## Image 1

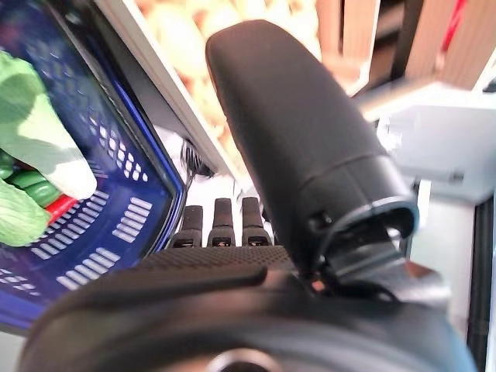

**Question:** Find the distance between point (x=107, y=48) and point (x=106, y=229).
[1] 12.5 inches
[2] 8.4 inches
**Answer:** [1] 12.5 inches

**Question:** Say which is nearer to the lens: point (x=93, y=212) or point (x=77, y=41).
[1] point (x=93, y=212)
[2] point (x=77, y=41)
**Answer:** [2] point (x=77, y=41)

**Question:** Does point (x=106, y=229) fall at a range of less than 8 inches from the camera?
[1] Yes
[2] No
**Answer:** [2] No

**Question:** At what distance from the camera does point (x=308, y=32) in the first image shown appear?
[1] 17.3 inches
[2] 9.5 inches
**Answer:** [1] 17.3 inches

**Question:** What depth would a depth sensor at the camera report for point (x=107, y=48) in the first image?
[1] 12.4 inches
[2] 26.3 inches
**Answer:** [1] 12.4 inches

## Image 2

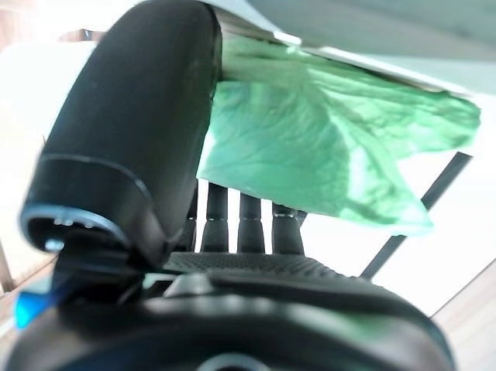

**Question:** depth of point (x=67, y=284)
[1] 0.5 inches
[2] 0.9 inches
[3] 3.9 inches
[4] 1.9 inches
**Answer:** [4] 1.9 inches

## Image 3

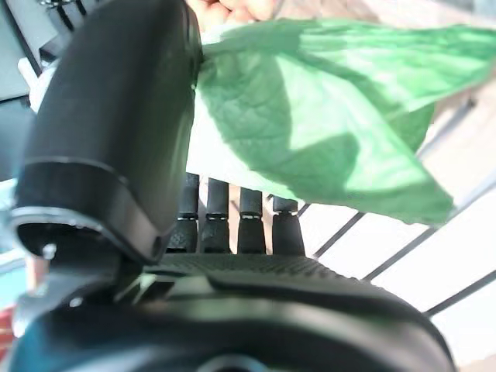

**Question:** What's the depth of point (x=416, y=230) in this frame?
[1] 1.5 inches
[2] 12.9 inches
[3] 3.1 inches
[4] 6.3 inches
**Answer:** [2] 12.9 inches

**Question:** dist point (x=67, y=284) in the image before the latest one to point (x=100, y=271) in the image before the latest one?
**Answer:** 0.3 inches.

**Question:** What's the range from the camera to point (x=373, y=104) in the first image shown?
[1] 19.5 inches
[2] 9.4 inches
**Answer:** [1] 19.5 inches

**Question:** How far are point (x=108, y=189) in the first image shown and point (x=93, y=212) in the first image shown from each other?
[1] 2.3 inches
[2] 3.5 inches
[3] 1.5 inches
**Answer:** [1] 2.3 inches

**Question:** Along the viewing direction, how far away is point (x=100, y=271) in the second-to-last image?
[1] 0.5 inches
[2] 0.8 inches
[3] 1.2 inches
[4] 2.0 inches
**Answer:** [4] 2.0 inches

